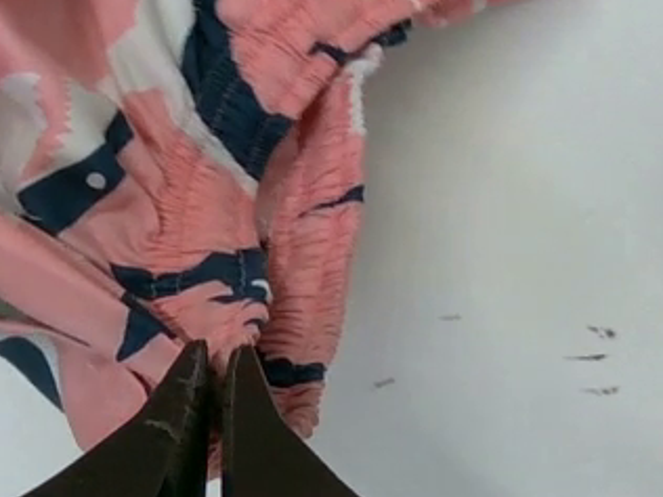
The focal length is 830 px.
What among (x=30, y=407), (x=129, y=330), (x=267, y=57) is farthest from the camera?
(x=30, y=407)

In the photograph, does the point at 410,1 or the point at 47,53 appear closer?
the point at 47,53

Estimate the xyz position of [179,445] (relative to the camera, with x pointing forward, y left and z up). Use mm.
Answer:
(96, 18, -23)

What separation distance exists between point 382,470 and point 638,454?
98 mm

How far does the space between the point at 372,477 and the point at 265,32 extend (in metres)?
0.185

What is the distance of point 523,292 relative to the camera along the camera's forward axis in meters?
0.325

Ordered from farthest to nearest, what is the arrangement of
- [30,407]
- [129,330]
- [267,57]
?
[30,407]
[267,57]
[129,330]

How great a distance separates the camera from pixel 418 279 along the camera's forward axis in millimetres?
322

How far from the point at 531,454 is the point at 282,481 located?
25.9 centimetres

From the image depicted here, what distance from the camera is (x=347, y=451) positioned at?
0.320m

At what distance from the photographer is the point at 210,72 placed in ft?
0.667

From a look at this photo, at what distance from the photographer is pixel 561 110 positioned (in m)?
0.326

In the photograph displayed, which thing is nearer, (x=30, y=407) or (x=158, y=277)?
(x=158, y=277)

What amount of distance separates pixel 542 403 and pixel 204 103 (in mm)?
192

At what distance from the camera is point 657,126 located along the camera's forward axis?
32.9cm

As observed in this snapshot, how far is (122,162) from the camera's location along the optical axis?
19.3cm

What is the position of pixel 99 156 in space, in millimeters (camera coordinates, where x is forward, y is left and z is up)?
(188, 55, 22)

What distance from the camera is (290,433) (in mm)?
100

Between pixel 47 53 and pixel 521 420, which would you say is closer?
pixel 47 53

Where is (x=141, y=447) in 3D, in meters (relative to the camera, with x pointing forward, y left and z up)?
(0.093, 0.022, -0.023)

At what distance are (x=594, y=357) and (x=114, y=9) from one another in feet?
0.732

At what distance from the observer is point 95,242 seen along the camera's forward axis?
0.610ft

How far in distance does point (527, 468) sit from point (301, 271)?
0.563ft
